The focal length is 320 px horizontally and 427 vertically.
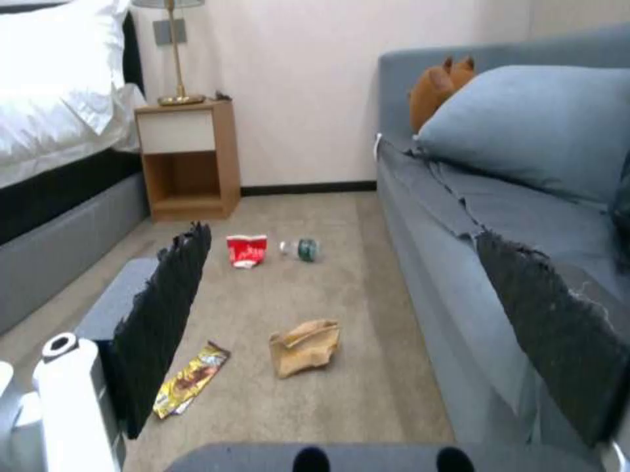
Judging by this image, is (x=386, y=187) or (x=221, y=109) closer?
(x=386, y=187)

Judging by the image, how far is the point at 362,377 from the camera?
0.77 metres

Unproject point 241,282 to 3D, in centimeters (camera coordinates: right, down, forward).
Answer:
(-26.8, 12.2, 115.0)

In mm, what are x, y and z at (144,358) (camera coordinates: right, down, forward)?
(-42, 22, 78)

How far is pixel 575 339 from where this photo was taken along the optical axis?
0.258 feet

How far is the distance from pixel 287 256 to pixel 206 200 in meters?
0.61

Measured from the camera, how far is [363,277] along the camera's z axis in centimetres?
113.6

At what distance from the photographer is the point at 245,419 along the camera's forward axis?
69.0 cm

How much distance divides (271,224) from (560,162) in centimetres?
114.9

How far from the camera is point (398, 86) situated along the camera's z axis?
1609 millimetres

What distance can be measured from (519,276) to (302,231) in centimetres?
138.0

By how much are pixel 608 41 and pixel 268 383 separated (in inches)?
52.35

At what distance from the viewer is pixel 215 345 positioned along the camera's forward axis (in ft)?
2.86

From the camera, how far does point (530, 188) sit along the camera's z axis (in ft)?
2.51

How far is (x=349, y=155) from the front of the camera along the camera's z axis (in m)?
1.85

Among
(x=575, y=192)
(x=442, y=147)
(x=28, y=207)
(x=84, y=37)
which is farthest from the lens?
(x=84, y=37)

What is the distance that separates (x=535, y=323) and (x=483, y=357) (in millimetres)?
424

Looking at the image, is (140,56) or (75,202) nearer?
(75,202)

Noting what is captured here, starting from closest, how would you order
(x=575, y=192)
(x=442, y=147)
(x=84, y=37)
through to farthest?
(x=575, y=192)
(x=442, y=147)
(x=84, y=37)

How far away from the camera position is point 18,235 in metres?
1.02

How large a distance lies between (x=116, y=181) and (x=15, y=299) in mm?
614

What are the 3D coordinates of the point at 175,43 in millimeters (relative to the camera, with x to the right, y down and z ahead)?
(-698, -728, 1579)

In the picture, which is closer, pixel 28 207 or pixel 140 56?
pixel 28 207
